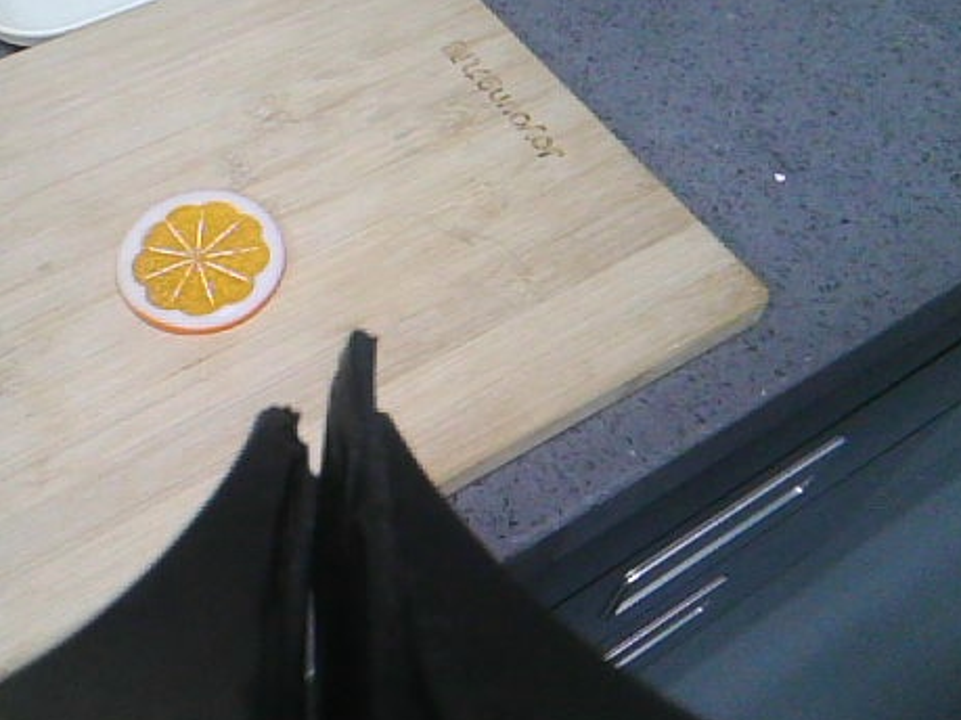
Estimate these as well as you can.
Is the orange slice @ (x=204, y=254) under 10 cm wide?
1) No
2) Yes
2
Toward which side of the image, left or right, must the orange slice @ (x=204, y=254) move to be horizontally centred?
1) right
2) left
1
